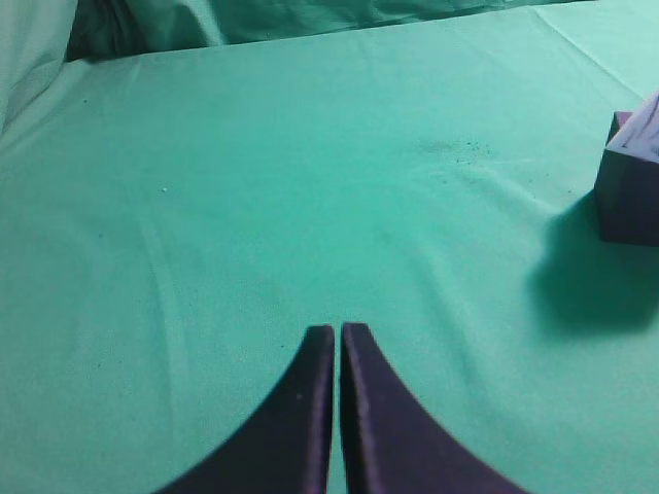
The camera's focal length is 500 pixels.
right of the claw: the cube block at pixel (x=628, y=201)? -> Yes
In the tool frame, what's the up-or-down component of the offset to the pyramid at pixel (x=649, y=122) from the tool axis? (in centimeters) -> Up: 2.2cm
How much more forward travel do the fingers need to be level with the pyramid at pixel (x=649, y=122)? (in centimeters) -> 21.2cm
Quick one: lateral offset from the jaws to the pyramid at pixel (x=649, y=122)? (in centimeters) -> Right: 18.9cm
